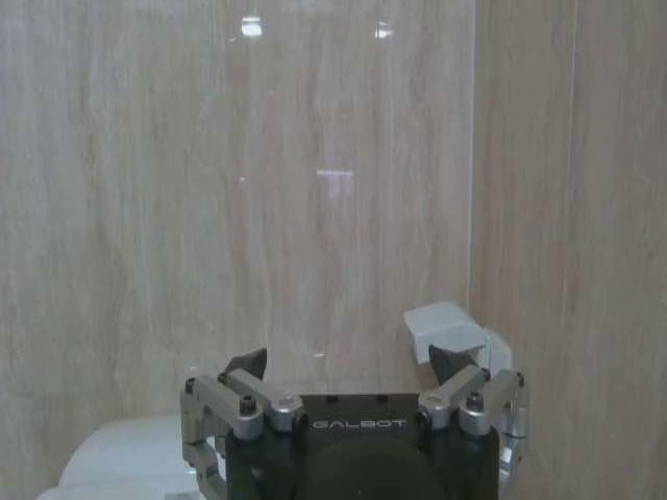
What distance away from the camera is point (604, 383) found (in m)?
0.34

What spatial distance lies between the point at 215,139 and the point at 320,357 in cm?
33.8

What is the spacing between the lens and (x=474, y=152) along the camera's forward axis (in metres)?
0.59

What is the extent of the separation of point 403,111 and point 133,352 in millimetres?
570

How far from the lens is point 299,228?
58.3cm

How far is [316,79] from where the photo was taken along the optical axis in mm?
575

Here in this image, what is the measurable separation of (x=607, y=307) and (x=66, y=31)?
0.82 metres

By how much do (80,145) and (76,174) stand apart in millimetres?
38

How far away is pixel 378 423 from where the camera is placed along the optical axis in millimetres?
122

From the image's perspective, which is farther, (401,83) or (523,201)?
(401,83)

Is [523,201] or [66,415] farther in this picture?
[66,415]

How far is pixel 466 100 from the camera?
0.58m

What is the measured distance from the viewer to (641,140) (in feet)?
0.96

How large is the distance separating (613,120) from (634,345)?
0.533 ft

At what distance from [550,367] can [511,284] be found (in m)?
0.11

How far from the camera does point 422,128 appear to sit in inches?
22.90

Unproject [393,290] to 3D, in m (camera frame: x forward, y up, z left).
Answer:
(0.584, -0.049, -0.098)

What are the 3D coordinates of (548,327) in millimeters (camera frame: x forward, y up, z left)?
(425, -73, -271)

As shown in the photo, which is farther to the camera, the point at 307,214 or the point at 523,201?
the point at 307,214

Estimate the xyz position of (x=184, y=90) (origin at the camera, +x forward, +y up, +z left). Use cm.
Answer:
(56.7, 20.8, 26.1)

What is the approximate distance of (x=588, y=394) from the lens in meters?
0.36
